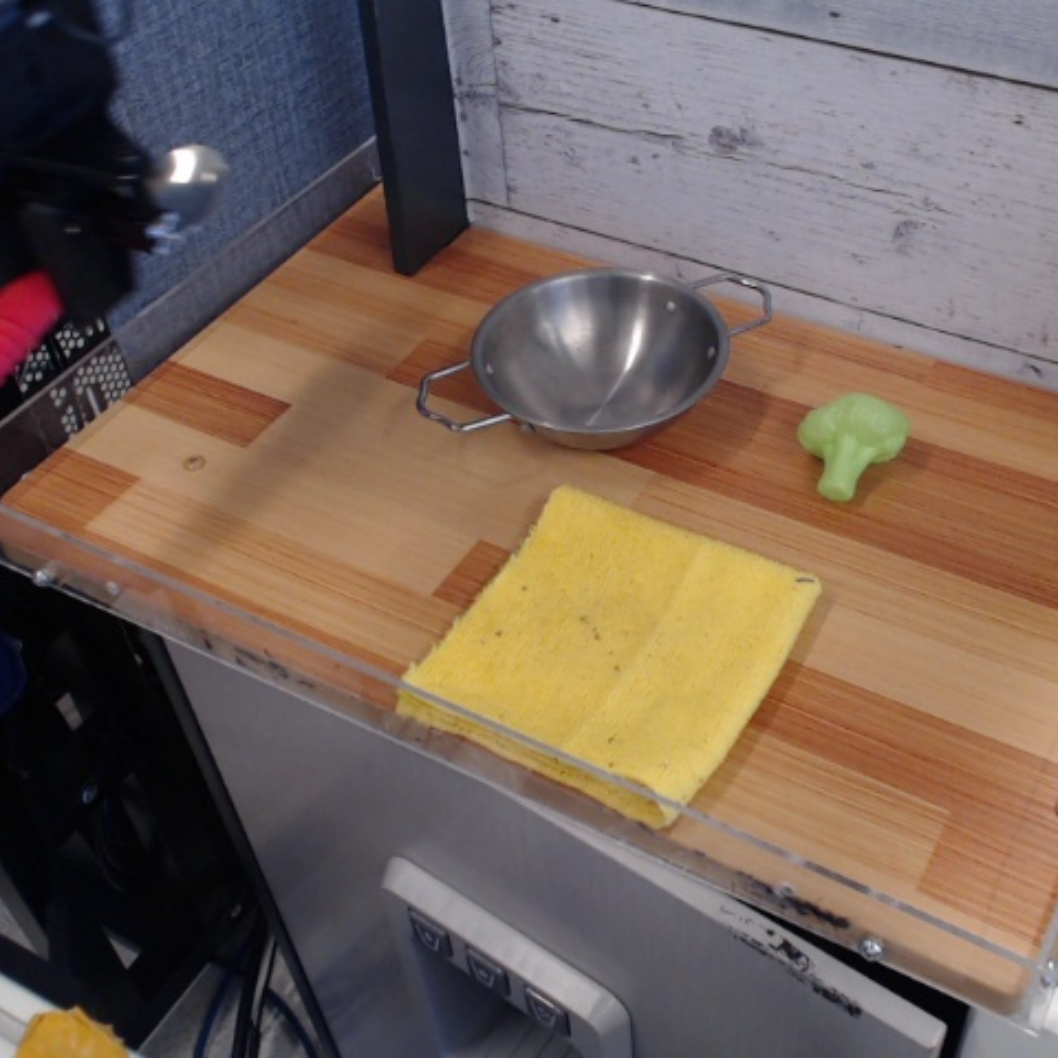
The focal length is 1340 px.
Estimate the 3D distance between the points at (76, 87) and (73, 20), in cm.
1.8
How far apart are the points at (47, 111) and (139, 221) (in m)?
0.040
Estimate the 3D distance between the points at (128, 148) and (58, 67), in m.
0.032
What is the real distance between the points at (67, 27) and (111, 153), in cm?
3.8
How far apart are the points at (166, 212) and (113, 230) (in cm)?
1.7
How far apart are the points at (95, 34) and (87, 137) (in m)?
0.033
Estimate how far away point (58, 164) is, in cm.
37.4
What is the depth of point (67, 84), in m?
0.385
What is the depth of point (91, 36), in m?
0.387
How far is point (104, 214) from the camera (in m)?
0.388
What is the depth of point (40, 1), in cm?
36.6
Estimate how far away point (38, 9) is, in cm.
36.7
